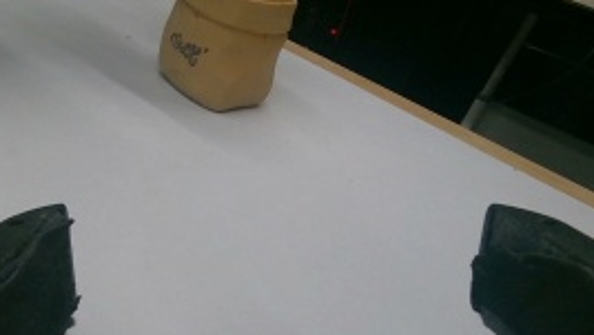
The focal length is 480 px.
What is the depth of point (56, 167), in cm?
23.5
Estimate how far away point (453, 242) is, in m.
0.269
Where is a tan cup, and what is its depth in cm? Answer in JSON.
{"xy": [227, 29], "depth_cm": 29.5}
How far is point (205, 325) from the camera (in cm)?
18.1
